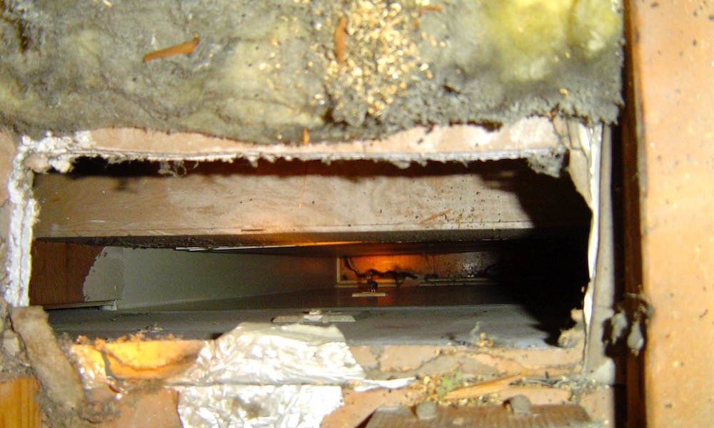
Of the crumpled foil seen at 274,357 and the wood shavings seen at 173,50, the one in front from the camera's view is the wood shavings.
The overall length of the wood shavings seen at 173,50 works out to 0.033 m.
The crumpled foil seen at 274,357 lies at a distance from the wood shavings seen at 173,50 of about 0.198 m.
